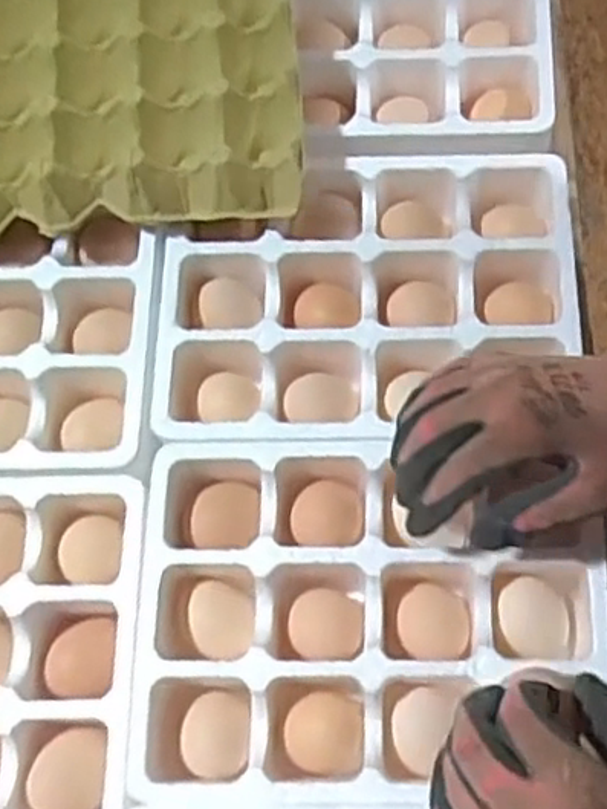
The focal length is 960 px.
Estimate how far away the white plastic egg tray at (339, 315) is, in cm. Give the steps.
Edges: (159, 315), (579, 304)
Physical size ≈ 25.4 cm
Size in pixels = √((579 - 159)² + (315 - 304)²) = 420 px
Distance from the camera = focal length · physical size / size in pixels = 960 · 25.4 / 420 = 58.1 cm
